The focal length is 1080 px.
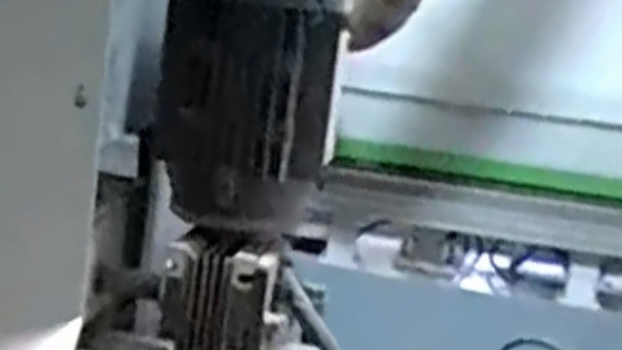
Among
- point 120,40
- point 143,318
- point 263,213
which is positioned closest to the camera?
point 120,40

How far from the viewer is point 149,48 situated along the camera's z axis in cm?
66.2

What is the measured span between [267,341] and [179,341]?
0.056 m

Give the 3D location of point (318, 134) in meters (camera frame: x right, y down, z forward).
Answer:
(0.005, -0.026, 0.678)

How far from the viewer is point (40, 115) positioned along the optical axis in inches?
33.69

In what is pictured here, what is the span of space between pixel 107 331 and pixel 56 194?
0.293m

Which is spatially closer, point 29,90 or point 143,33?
point 143,33

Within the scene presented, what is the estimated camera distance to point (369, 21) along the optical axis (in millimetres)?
2563

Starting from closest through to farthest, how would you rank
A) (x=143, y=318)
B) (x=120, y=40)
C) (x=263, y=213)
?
1. (x=120, y=40)
2. (x=263, y=213)
3. (x=143, y=318)

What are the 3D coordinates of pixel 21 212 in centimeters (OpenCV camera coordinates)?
(-27.1, 3.5, 100.0)

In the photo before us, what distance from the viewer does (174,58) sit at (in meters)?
0.682

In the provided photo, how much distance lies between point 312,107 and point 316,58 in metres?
0.033

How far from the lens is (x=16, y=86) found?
0.785 m

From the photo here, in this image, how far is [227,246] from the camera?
2.290 feet

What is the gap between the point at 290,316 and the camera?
2.807ft

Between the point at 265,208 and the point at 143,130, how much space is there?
0.097 meters

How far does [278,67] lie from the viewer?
641 millimetres

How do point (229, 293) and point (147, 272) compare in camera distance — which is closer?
point (229, 293)

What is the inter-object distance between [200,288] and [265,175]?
8.1cm

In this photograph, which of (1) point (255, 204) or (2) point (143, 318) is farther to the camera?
(2) point (143, 318)

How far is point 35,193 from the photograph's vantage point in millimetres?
986

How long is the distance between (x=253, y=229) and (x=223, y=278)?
0.140 feet

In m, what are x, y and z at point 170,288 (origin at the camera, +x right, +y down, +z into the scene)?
(-0.088, 0.071, 0.671)
